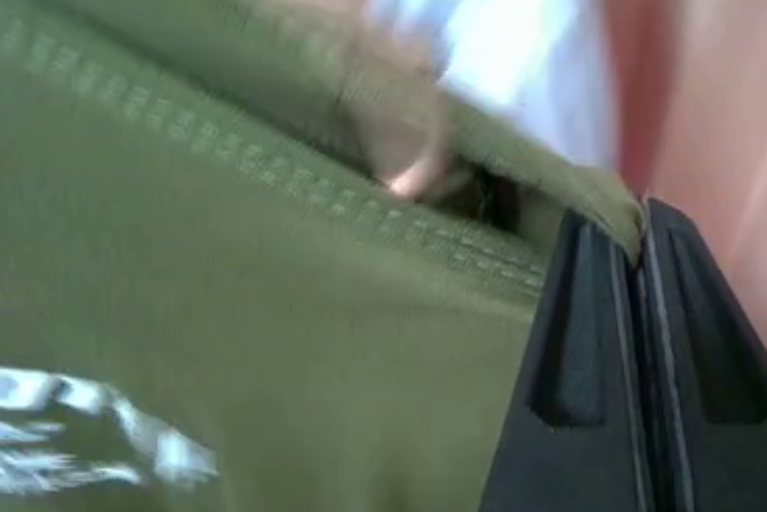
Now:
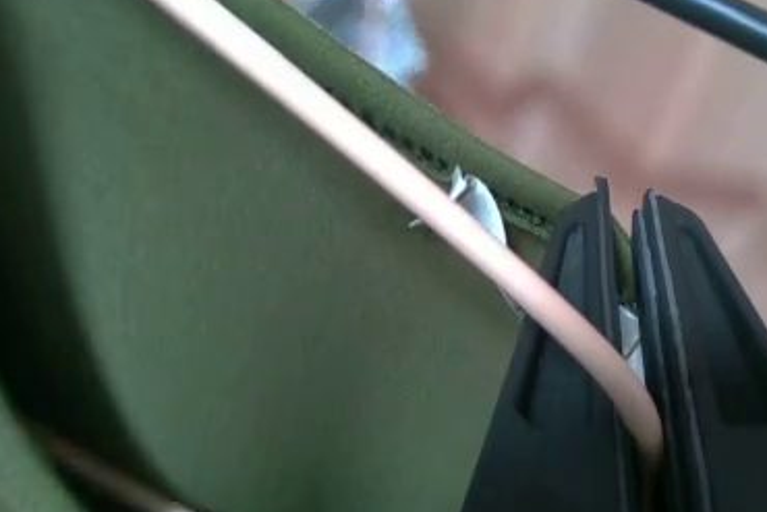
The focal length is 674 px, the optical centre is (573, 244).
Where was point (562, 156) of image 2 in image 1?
out of view
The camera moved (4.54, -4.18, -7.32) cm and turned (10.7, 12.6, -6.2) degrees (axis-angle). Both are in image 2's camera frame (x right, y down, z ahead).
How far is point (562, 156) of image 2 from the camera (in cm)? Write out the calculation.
Match in image 1: out of view, so can't triangulate
Depth ≈ 62.7 cm
